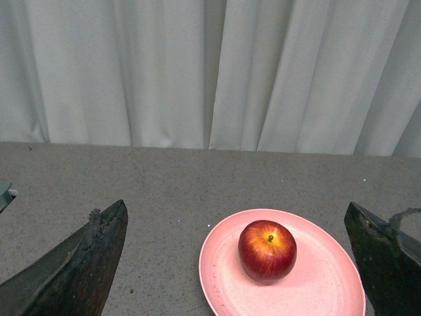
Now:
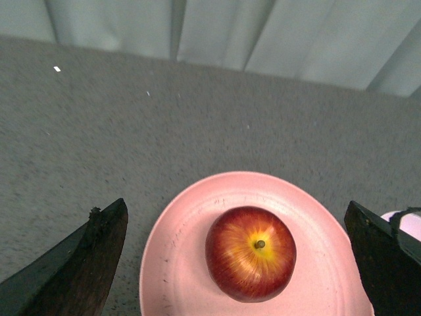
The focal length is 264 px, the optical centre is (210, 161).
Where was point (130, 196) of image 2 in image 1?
[186, 230]
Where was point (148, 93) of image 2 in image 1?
[192, 170]
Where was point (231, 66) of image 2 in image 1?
[247, 149]
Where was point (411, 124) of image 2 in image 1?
[394, 174]
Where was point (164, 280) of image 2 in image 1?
[213, 276]
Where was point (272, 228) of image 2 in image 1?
[277, 229]
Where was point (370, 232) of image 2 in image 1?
on the gripper
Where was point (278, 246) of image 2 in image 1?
[282, 239]
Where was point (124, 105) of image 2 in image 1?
[177, 178]
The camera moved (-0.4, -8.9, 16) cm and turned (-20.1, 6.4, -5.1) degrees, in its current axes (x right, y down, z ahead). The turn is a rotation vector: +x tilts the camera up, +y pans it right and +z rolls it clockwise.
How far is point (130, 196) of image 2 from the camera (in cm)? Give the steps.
Same point in image 1: (186, 230)
Lens distortion: small
Without the rotation = (186, 230) rotated by (20.1, -6.4, 5.1) degrees = (155, 132)
Parallax in y = 132 − 196 = -64 px
Pixels from centre = 132 − 161 = -29 px
Depth = (focal length × move down − pixels from centre × move ahead) ÷ parallax = (264 × (-8.9) − (-29) × 16) ÷ (-64) = (-2349.6 − (-464)) ÷ (-64) = -1885.6 ÷ (-64) = 29.5 cm
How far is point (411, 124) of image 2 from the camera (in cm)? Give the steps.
Same point in image 1: (394, 174)
Lens distortion: small
Without the rotation = (394, 174) rotated by (20.1, -6.4, 5.1) degrees = (361, 96)
Parallax in x = 361 − 411 = -50 px
Pixels from centre = 361 − 210 = 151 px
Depth = (focal length × move right − pixels from centre × move ahead) ÷ parallax = (264 × (-0.4) − 151 × 16) ÷ (-50) = (-105.6 − 2416) ÷ (-50) = -2521.6 ÷ (-50) = 50.4 cm
